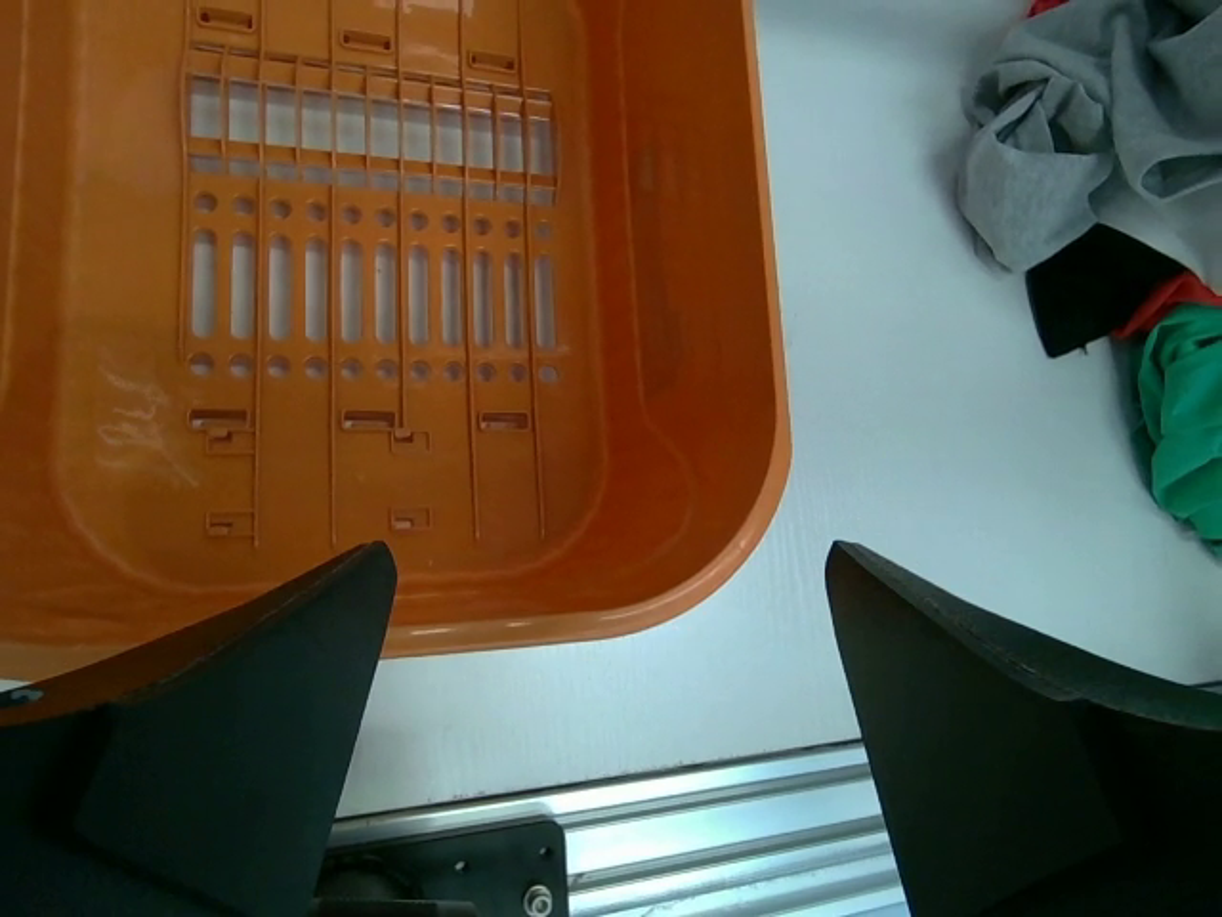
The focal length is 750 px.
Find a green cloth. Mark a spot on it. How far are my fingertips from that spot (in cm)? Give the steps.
Where the fingertips would meet: at (606, 556), depth ≈ 14.9 cm
Green cloth: at (1180, 354), depth ≈ 50.2 cm
Forward = object depth − fingertip depth = 50.2 − 14.9 = 35.3 cm
Right of the fingertips ≈ 38.6 cm
Down from the fingertips ≈ -9.6 cm
Total distance = √(forward² + right² + down²) = √(35.3² + 38.6² + (-9.6)²) = 53.2 cm
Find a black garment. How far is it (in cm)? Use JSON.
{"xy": [1096, 281], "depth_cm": 51.4}
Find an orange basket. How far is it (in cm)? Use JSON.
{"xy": [409, 276], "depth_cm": 36.8}
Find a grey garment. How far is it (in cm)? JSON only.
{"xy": [1096, 100], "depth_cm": 45.6}
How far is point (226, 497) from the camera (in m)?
0.32
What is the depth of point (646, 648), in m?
0.40
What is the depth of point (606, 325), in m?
0.39
